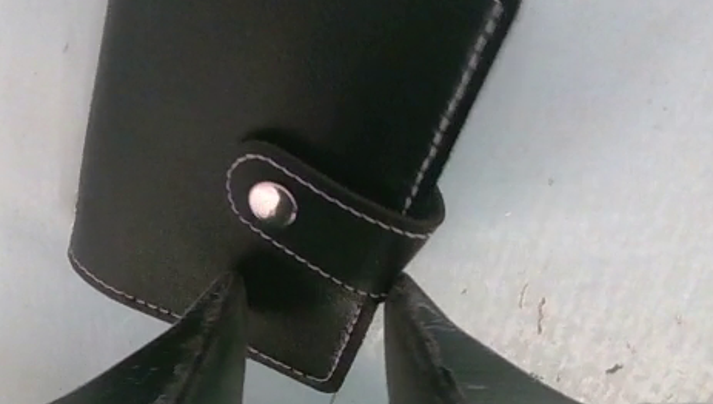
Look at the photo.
1. Need depth of the surface at (x=14, y=62) from the camera.
a. 27.3 cm
b. 15.6 cm
c. 47.8 cm
d. 83.8 cm
b
2. Can you tell if the surface at (x=80, y=50) is closer to the camera than the surface at (x=348, y=261)?
a. Yes
b. No
b
3. How far does the card holder at (x=284, y=67) lie from the point of view of this shot?
a. 6.2 cm
b. 11.7 cm
b
4. Find the depth of the surface at (x=207, y=88).
a. 5.8 cm
b. 12.3 cm
b
5. Distance of the surface at (x=308, y=71) from the lens?
a. 18.9 cm
b. 11.6 cm
b
6. How far is the card holder at (x=284, y=67) from the surface at (x=348, y=261)?
a. 21.5 cm
b. 3.8 cm
c. 12.1 cm
d. 6.8 cm
b
7. What's the depth to the surface at (x=345, y=282)?
a. 13.0 cm
b. 26.5 cm
a
8. distance from camera to the surface at (x=442, y=161)?
a. 19.5 cm
b. 12.0 cm
c. 31.7 cm
b
